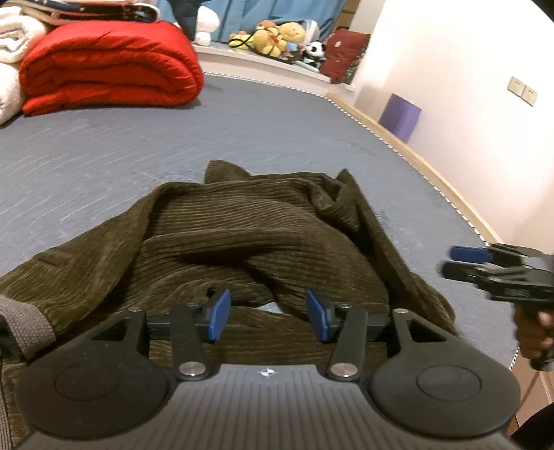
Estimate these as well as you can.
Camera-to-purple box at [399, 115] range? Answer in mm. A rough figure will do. 1247 mm.
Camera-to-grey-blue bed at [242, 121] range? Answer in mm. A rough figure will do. 751 mm.
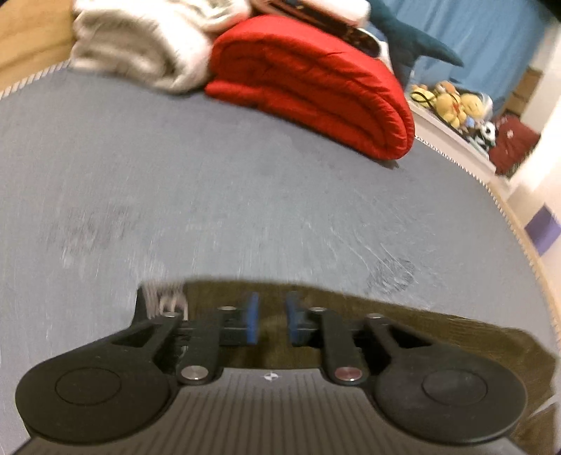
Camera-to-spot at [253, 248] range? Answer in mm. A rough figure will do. 370 mm.
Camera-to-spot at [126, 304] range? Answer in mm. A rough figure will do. 252 mm.
